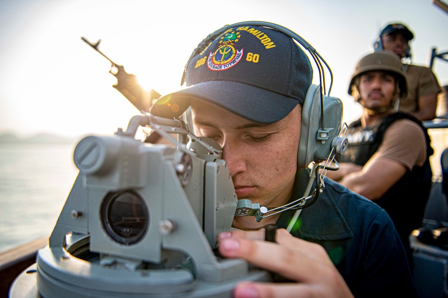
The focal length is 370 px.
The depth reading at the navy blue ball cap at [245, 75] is 22.5 inches.
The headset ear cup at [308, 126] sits 23.8 inches from the camera.
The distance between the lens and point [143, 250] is 16.1 inches.
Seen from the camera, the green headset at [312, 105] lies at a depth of 23.8 inches.
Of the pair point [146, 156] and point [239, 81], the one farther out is point [239, 81].
